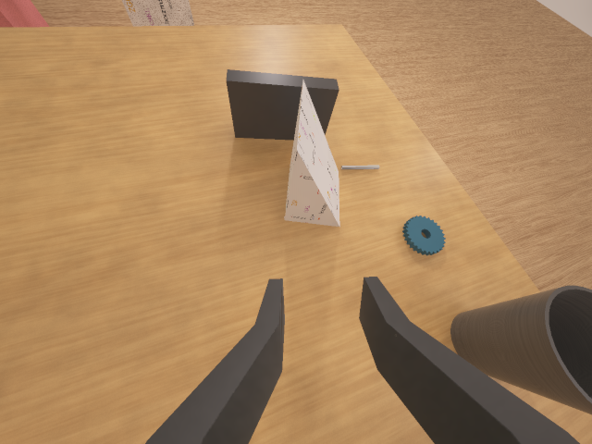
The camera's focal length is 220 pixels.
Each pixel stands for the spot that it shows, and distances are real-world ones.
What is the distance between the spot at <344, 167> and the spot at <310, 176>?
15.2 cm
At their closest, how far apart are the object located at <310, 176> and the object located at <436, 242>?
9.0 cm
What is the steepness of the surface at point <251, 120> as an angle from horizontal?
90 deg
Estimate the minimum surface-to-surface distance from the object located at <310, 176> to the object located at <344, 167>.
0.6 cm
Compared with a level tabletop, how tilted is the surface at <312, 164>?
60 deg
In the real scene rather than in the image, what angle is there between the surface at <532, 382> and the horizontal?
82 deg
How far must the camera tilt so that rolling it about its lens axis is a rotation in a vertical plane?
63 deg
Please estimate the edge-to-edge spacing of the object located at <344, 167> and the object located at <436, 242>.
9.3 cm
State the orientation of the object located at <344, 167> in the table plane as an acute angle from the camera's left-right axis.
7 deg
